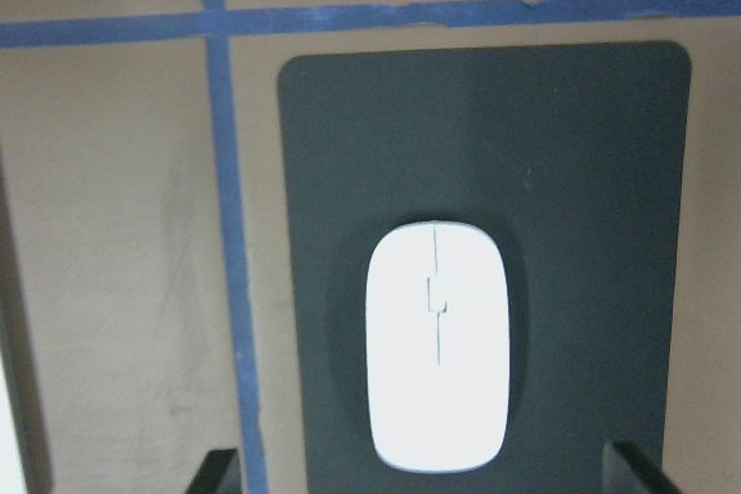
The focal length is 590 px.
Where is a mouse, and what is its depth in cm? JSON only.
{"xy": [436, 277], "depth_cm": 23.7}
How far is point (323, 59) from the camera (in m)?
0.239
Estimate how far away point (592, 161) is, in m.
0.244
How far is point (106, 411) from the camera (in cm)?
27.5
